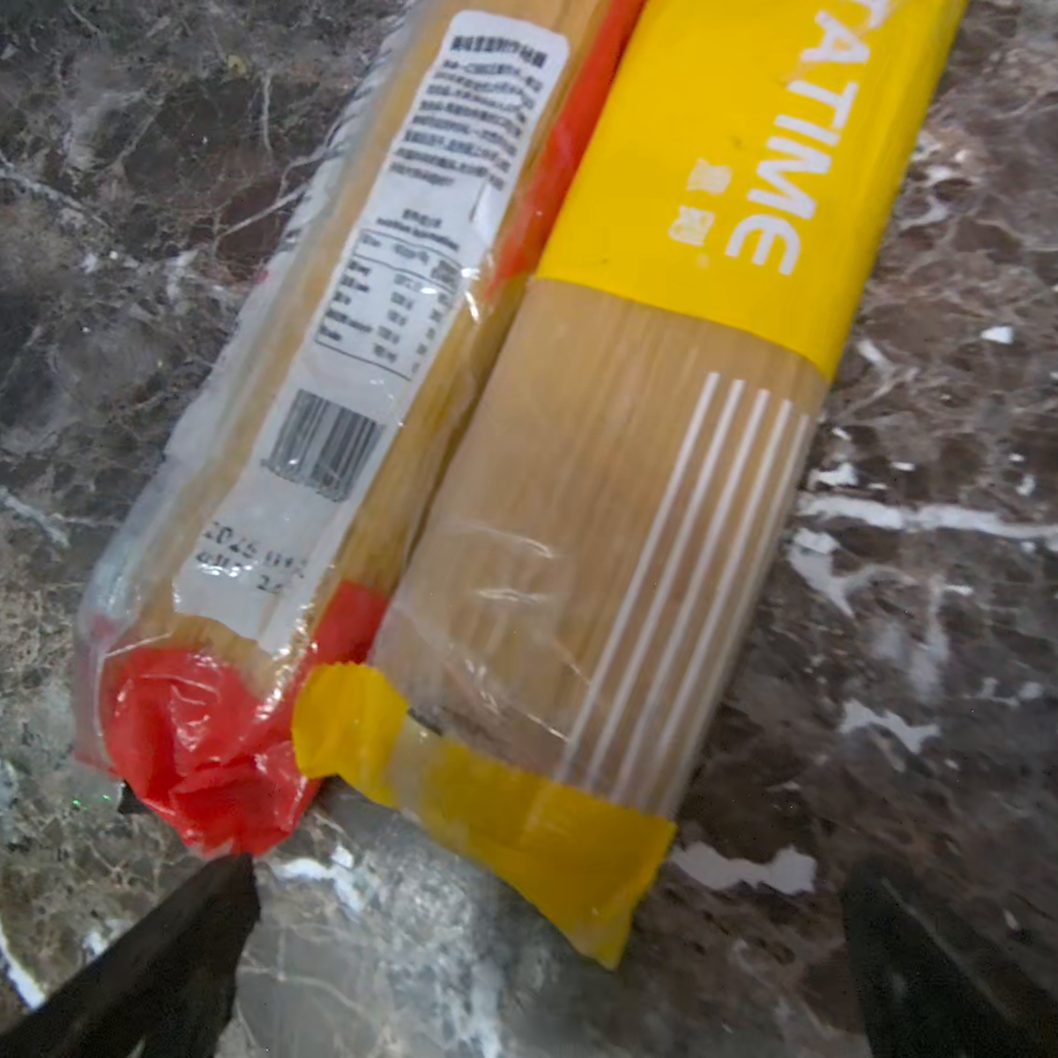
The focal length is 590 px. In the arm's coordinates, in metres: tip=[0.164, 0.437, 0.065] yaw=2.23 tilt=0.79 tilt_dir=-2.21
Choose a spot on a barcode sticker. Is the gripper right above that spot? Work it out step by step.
Barcode sticker: at (433, 214)
Where the gripper would land: (565, 863)
Offset right in the image ≈ -0.029 m
Offset up in the image ≈ 0.136 m
Image right, in the arm's axes = (cos(yaw), sin(yaw)) = (cos(2.23), sin(2.23)) = (-0.612, 0.790)
Image up, in the arm's axes = (-sin(yaw), cos(yaw)) = (-0.790, -0.612)
Move = offset right × image right + offset up × image up = -0.029 × (-0.612, 0.790) + 0.136 × (-0.790, -0.612) = (-0.090, -0.106) m
Target = tip + move = (0.164, 0.437) + (-0.090, -0.106) = (0.074, 0.331) m
Distance to move = √((-0.090)² + (-0.106)²) = 0.139 m
Lined up (within 0.02 m)? 0.139 ≥ 0.02, so no
